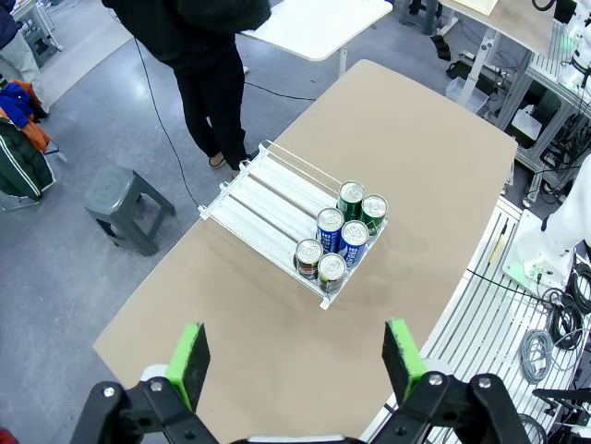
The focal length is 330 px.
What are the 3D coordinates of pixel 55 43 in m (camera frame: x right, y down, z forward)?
(-2.976, -2.232, 2.872)

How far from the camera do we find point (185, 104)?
147.2 cm

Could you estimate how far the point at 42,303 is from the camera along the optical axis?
158.7cm

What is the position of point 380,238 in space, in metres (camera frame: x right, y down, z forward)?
(0.196, 0.033, 0.754)

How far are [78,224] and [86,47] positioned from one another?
240.3 cm

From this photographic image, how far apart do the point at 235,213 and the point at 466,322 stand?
66.5 cm

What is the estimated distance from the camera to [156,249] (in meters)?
1.729

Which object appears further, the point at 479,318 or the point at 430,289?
the point at 479,318

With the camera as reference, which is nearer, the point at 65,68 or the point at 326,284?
the point at 326,284

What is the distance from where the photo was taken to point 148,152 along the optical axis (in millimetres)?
2059

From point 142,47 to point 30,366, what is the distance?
282.7 cm

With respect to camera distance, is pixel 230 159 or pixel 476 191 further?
pixel 230 159

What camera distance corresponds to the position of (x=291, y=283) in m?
0.721

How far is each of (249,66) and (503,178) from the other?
2117 millimetres

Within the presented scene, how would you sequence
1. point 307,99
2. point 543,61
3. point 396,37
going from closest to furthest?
point 543,61
point 307,99
point 396,37

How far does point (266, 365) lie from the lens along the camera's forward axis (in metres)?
0.647

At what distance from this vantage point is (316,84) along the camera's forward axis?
223.4 centimetres

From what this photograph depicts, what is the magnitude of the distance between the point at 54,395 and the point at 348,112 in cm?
205.2

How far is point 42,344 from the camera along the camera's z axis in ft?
4.834

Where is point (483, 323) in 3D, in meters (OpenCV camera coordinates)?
(0.505, 0.268, 0.773)

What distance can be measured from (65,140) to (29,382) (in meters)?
1.855

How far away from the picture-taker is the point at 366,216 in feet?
2.083

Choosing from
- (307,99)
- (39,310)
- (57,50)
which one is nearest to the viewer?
(39,310)
